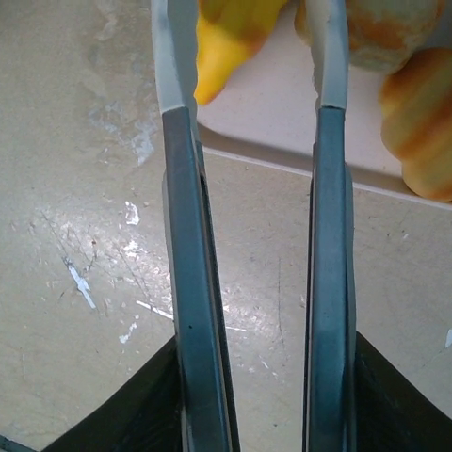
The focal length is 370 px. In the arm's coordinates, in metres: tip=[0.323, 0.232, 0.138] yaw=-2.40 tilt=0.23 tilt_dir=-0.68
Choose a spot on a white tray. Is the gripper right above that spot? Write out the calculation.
White tray: at (270, 113)
Spot straight below the gripper: (275, 224)
Offset right in the image: about -0.002 m
Offset up in the image: about 0.064 m
Image right, in the arm's axes = (cos(yaw), sin(yaw)) = (cos(-2.40), sin(-2.40)) = (-0.737, -0.675)
Image up, in the arm's axes = (-sin(yaw), cos(yaw)) = (0.675, -0.737)
Move = offset right * image right + offset up * image up = -0.002 * (-0.737, -0.675) + 0.064 * (0.675, -0.737) = (0.045, -0.046) m
New position = tip + move = (0.323, 0.232) + (0.045, -0.046) = (0.368, 0.186) m
Distance to move = sqrt(0.045^2 + (-0.046)^2) = 0.064 m
Lined up (within 0.02 m)? 0.064 >= 0.02, so no
